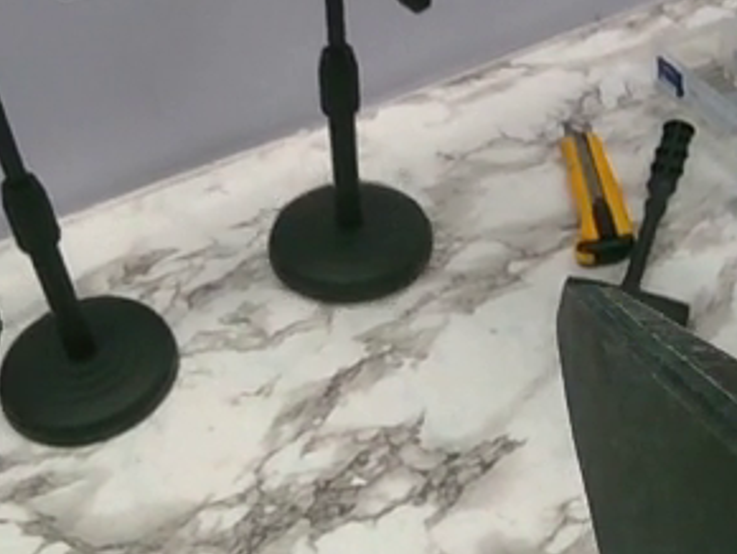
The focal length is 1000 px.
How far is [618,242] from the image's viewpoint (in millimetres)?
634

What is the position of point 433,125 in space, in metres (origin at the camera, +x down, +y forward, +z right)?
(-0.118, 0.767, 0.050)

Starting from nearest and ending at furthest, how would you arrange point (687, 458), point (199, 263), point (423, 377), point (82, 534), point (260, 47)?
point (687, 458) → point (82, 534) → point (423, 377) → point (199, 263) → point (260, 47)

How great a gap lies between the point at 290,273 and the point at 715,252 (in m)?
0.270

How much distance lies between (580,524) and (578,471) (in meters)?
0.031

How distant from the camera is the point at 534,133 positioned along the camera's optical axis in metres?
0.749

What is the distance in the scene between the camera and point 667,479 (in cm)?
11.0

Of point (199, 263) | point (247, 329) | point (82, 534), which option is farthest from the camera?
point (199, 263)

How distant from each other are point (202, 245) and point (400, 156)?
16.4 centimetres

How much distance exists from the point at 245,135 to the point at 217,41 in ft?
0.283

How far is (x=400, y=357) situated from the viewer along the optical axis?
0.601 metres

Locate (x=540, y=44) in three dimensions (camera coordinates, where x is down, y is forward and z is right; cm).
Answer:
(-19.8, 84.0, 14.5)

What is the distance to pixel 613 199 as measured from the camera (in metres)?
0.661

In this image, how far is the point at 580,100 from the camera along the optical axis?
2.541 ft

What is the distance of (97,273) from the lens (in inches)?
26.67

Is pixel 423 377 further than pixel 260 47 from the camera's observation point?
No

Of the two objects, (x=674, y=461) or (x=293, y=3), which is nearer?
(x=674, y=461)

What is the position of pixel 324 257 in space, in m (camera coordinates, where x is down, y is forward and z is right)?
(-0.013, 0.650, -0.029)

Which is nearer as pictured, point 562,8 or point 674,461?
point 674,461

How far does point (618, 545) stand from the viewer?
128mm

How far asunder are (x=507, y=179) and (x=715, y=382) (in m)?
0.615

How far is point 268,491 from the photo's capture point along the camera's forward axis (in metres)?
0.542

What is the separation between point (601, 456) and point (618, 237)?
0.519 meters
